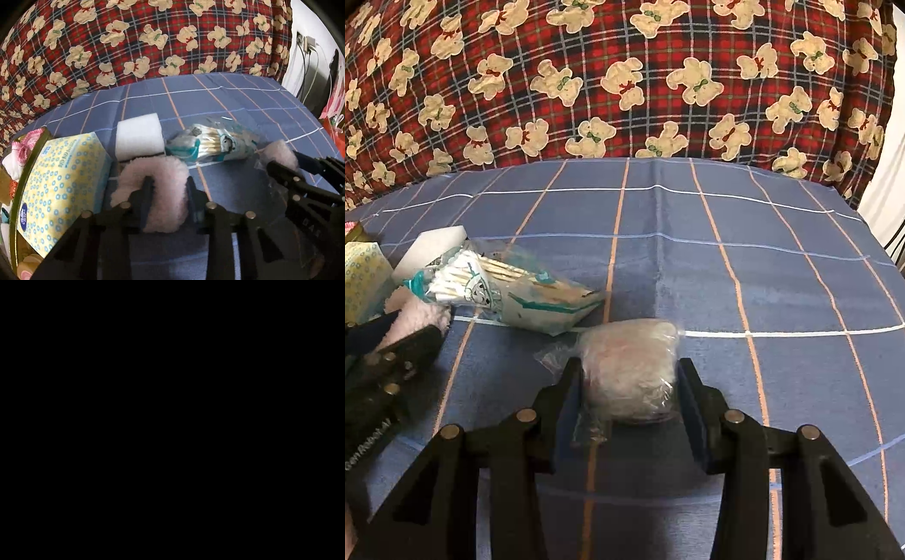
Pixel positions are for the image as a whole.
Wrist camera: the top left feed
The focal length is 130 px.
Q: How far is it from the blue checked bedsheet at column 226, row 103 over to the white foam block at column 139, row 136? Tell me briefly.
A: Around 18.6 cm, point to point.
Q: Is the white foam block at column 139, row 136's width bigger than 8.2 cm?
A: no
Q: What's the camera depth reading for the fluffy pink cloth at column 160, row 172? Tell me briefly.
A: It's about 11.2 cm away.
